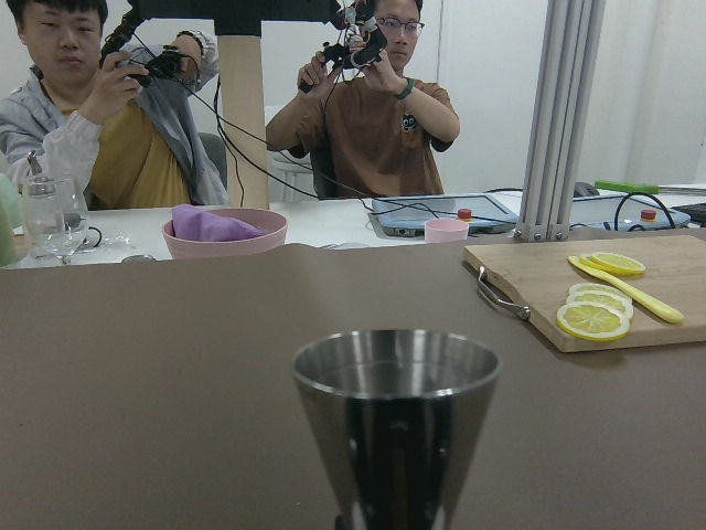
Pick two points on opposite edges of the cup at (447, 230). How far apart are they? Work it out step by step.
True span ≈ 7.0 cm
Endpoints: (425, 230), (468, 230)
Apparent span = 468 - 425 = 43 px
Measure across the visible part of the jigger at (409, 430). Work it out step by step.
True span ≈ 4.3 cm
Endpoints: (312, 430), (479, 430)
Apparent span = 479 - 312 = 167 px
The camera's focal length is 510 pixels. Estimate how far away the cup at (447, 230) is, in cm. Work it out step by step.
Distance = focal length * true span / apparent span = 510 * 7.0 / 43 = 83.0 cm
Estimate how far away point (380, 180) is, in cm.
163.0
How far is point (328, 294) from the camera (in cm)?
55.3
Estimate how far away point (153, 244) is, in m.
1.009
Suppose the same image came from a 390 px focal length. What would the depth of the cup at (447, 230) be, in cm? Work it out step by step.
Distance = focal length * true span / apparent span = 390 * 7.0 / 43 = 63.5 cm
